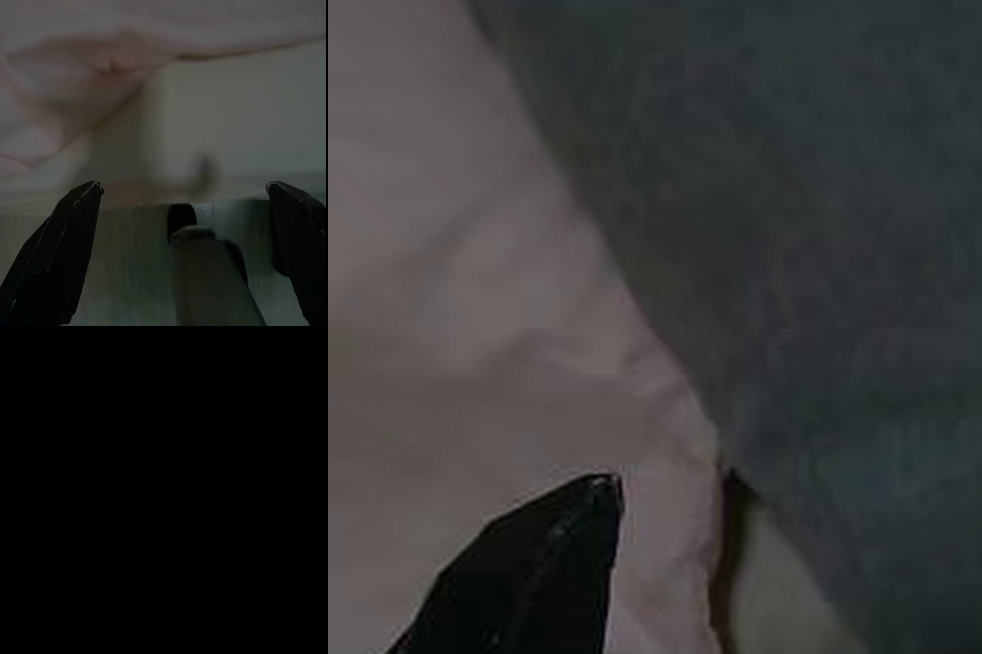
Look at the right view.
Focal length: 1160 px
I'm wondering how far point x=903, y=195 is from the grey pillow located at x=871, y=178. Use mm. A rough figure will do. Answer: Approximately 8 mm.
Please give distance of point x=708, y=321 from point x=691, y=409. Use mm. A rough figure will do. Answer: Approximately 46 mm.
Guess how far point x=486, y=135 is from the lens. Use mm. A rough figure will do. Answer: Approximately 339 mm.
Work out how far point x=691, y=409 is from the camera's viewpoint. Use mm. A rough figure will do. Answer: Approximately 322 mm.
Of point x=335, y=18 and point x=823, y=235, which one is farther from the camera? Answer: Point x=335, y=18.
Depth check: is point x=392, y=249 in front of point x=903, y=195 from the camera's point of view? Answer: No.
